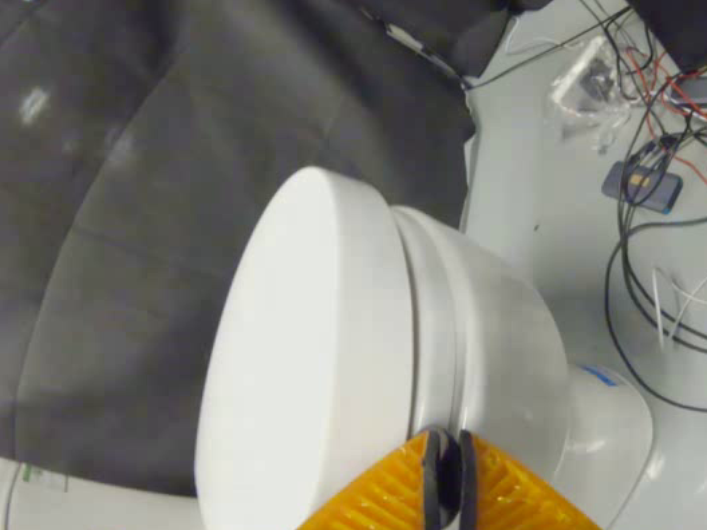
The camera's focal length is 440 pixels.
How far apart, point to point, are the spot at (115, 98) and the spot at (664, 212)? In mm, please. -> 806mm or so.
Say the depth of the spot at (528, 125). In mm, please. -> Its depth is about 713mm.
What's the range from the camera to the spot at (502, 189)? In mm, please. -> The spot at (502, 189) sits about 711mm away.
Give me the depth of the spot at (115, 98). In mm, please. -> Estimated at 584mm.
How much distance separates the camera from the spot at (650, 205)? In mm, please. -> Maybe 424mm.
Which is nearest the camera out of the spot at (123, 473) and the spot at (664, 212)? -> That would be the spot at (664, 212).
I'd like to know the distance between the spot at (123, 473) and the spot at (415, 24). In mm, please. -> That's roughly 1176mm.
